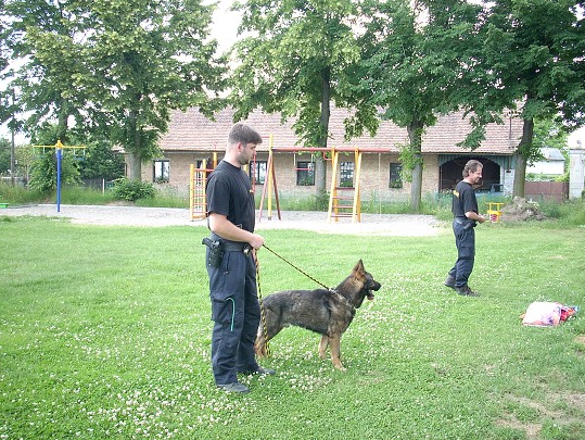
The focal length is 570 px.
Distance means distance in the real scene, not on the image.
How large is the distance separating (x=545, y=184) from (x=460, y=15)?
17726 millimetres

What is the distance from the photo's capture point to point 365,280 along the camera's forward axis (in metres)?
5.99

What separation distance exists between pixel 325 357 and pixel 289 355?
39 cm

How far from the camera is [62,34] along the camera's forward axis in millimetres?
31239

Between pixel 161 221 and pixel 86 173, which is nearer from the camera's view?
pixel 161 221

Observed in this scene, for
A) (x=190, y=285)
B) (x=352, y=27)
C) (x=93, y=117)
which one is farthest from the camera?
(x=93, y=117)

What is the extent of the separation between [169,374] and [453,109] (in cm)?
2180

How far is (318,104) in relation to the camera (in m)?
29.2

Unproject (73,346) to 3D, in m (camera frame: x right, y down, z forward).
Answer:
(-2.39, 1.37, 6.21)

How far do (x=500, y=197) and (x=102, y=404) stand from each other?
28.3 meters

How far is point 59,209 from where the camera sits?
26022 millimetres

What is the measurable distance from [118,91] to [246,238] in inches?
1125

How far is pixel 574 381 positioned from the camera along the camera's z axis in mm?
5260

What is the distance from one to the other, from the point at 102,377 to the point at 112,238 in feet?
36.1

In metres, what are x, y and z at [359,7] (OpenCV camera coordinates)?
(3.19, -10.09, 26.67)

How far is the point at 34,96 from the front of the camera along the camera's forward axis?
32.2m

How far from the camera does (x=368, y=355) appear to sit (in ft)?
20.0

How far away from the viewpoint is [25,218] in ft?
71.3

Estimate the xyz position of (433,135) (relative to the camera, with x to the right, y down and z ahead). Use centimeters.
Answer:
(899, -540, 3586)

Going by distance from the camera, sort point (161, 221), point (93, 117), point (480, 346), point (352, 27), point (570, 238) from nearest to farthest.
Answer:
1. point (480, 346)
2. point (570, 238)
3. point (161, 221)
4. point (352, 27)
5. point (93, 117)

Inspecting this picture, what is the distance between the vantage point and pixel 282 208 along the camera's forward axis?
2949 centimetres

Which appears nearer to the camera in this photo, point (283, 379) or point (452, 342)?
point (283, 379)

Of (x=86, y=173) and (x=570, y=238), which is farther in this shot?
(x=86, y=173)
